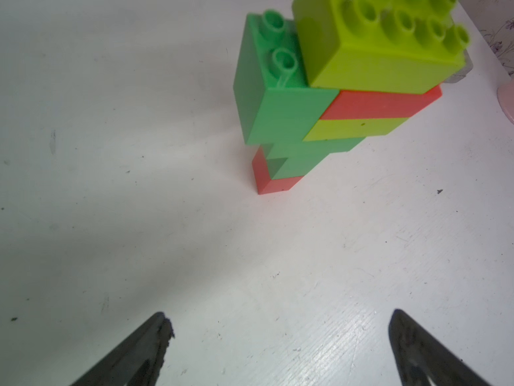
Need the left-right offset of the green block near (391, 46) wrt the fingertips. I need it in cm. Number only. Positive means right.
+3.6
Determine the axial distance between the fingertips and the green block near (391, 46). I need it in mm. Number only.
23
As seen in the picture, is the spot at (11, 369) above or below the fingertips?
below
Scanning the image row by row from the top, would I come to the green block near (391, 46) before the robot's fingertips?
yes
